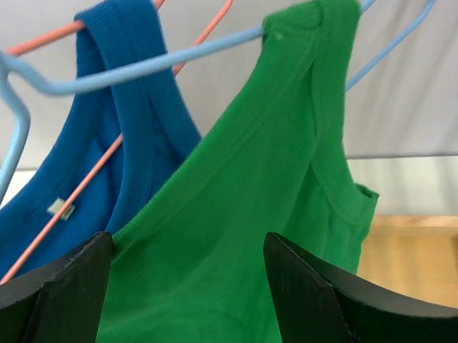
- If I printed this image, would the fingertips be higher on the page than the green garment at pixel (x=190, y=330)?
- yes
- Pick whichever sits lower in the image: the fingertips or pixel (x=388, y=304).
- pixel (x=388, y=304)
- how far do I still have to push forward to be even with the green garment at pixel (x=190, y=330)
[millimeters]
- 9 mm
